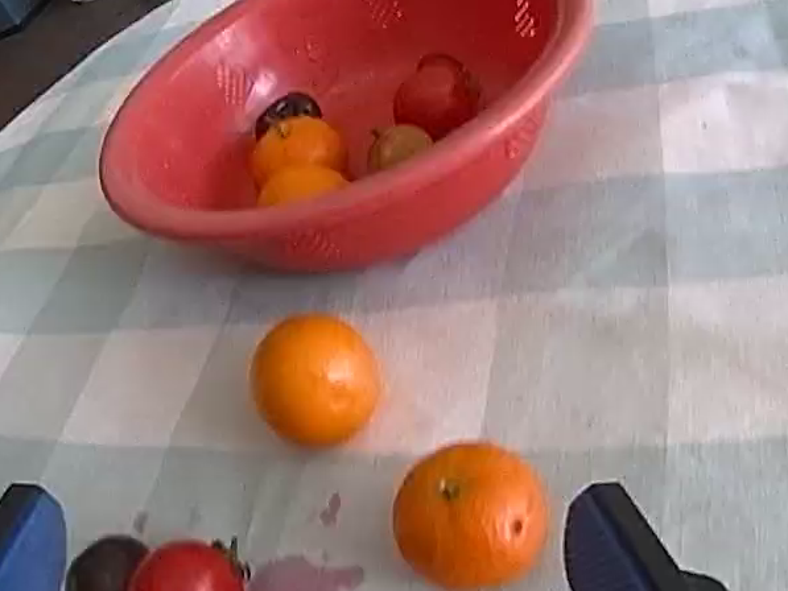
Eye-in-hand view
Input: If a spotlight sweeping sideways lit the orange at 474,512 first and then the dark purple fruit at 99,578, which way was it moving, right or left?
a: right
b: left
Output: b
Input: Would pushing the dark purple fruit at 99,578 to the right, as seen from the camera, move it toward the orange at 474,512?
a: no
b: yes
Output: b
